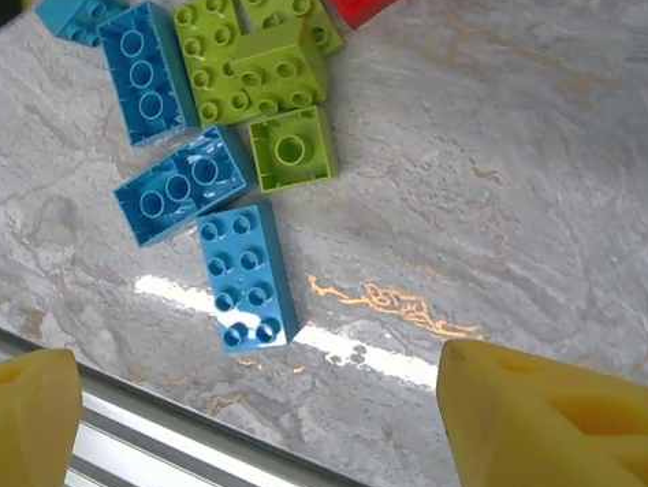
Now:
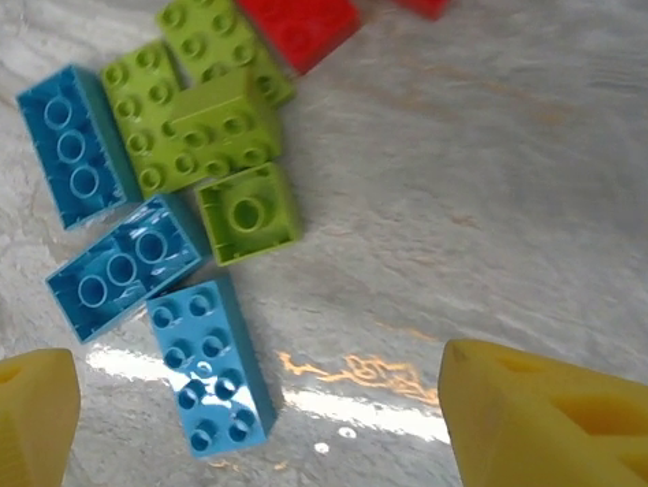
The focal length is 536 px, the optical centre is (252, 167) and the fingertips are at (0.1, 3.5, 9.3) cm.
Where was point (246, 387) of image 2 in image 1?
[275, 299]
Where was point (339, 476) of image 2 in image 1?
[348, 385]
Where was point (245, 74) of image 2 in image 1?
[301, 24]
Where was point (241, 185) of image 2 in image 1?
[287, 124]
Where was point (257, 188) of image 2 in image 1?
[302, 127]
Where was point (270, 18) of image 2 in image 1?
out of view
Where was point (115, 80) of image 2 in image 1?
[185, 20]
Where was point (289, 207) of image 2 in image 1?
[328, 147]
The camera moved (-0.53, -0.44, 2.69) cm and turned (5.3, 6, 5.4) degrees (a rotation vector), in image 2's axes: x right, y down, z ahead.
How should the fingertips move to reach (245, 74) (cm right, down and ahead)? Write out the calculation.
Match in image 1: (301, 24)
Lens distortion: small, but the shift is too small to rely on once the turn is undone
Estimated depth ~ 19.7 cm
Right of the camera = (x - centre x) * depth / focal length = (245 - 252) * 19.7 / 536 = -0.3 cm
Down from the camera = (y - centre y) * depth / focal length = (74 - 167) * 19.7 / 536 = -3.4 cm
Offset = (right, down, depth) - fingertips = (-0.3, -3.4, 19.7) - (0.1, 3.5, 9.3) = (-0.4, -6.9, 10.4) cm
Between the fingers? no
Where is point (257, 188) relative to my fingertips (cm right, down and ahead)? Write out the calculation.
Match in image 1: (302, 127)
Lens distortion: small
With the camera's turn undone = (302, 127) rotated by (-5.3, -6, -5.4) degrees = (244, 175)
Parallax in x = 244 - 257 = -13 px
Pixels from centre = 244 - 252 = -8 px
Depth = (focal length * move right - pixels from centre * move ahead) / parallax = (536 * (-0.53) - (-8) * 2.69) / (-13) = (-284.08 - (-21.52)) / (-13) = -262.56 / (-13) = 20.2 cm
Right of the camera = (x - centre x) * depth / focal length = (257 - 252) * 20.2 / 536 = 0.2 cm
Down from the camera = (y - centre y) * depth / focal length = (188 - 167) * 20.2 / 536 = 0.8 cm
Offset = (right, down, depth) - fingertips = (0.2, 0.8, 20.2) - (0.1, 3.5, 9.3) = (0.1, -2.7, 10.9) cm
Between the fingers? no
